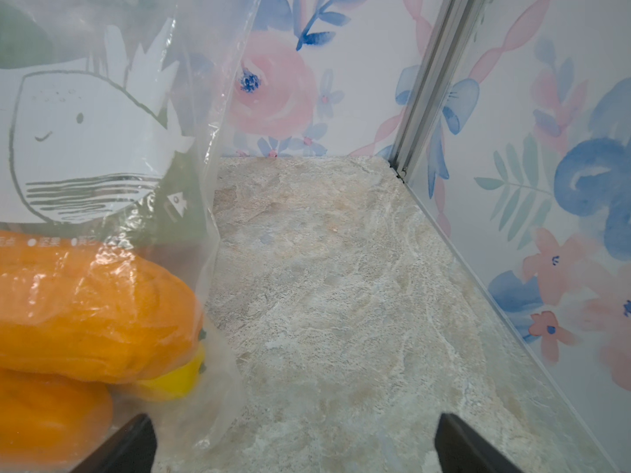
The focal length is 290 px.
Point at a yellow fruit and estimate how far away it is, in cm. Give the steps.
Location: (77, 310)
Opposite edges: (38, 373), (56, 239)
Size in pixels = sqrt((56 - 38)**2 + (373 - 239)**2) = 135 px
Physical size ~ 5.8 cm
Depth = focal length * physical size / size in pixels = 290 * 5.8 / 135 = 12.5 cm
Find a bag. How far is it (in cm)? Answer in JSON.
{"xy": [62, 100], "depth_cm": 14.1}
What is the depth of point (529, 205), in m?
0.31
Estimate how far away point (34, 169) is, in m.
0.14
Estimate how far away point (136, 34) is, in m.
0.15
